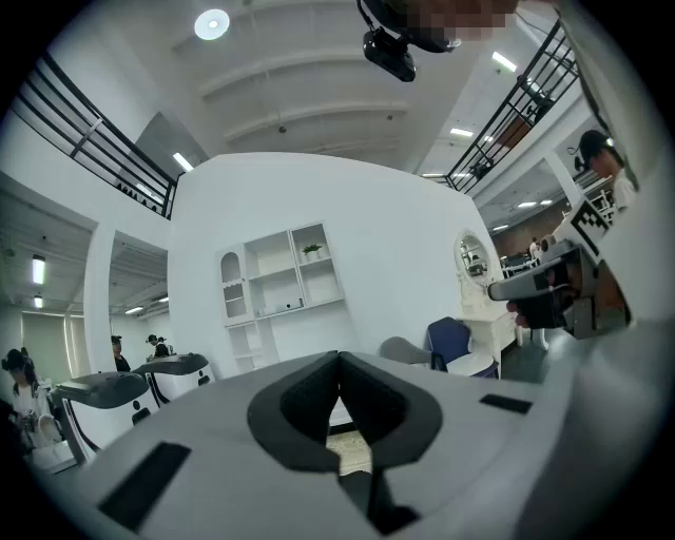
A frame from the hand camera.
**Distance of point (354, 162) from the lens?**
169.1 cm

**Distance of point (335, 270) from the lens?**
118.8 cm

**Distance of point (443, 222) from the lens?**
153.9 cm

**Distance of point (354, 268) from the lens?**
143.4 cm

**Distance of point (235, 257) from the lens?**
121.8 cm

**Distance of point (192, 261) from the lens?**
145.8 cm

